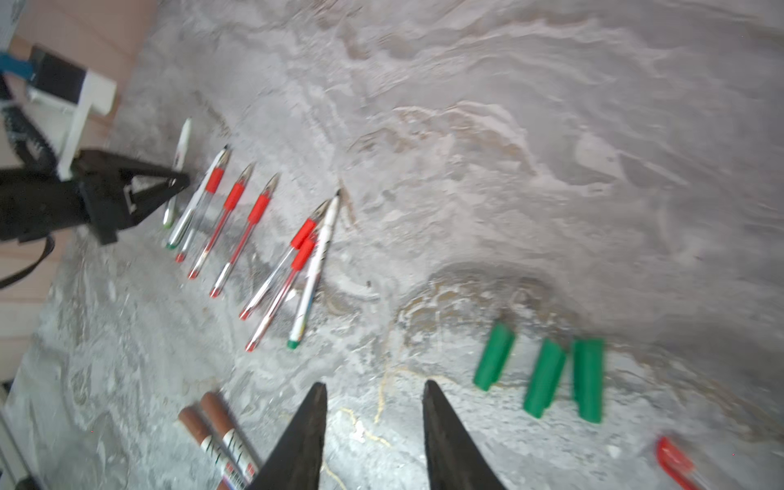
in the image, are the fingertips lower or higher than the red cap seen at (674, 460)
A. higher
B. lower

A. higher

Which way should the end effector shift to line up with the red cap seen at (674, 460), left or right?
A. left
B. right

B. right

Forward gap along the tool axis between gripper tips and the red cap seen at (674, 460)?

0.6 inches

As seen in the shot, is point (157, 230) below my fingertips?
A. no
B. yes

A. no

